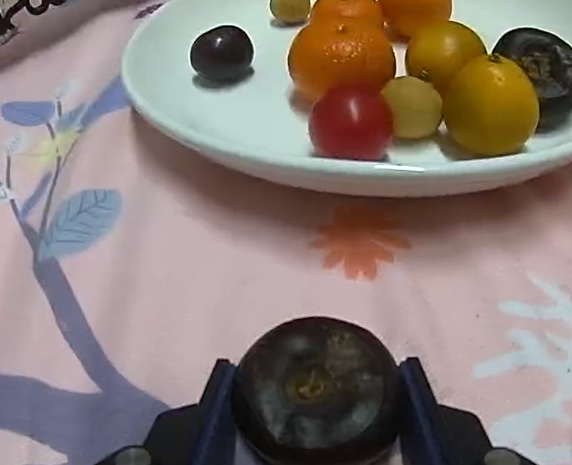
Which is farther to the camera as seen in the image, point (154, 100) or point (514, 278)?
point (154, 100)

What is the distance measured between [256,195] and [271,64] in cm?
9.4

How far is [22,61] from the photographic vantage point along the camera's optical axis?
0.321 m

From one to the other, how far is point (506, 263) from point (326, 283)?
60 millimetres

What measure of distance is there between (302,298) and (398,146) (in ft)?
0.241

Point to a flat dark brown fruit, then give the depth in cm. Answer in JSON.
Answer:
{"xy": [316, 401], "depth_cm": 10.4}

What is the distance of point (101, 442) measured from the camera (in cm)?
12.0

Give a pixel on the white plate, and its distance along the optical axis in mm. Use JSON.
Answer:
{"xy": [176, 97], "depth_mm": 211}

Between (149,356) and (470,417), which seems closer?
(470,417)

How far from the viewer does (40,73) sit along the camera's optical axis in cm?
29.9

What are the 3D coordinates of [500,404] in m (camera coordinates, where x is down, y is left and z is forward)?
(0.047, -0.058, 0.115)

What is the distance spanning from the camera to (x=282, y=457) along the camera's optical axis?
0.331 feet

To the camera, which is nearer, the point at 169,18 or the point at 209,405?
the point at 209,405

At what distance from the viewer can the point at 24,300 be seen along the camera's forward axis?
16.1 cm

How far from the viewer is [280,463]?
0.102 meters

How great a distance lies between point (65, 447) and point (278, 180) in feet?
0.347

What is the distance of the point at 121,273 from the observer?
16.2 cm

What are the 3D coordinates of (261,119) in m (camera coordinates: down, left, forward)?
(-0.049, 0.011, 0.204)

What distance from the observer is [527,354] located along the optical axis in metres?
0.123
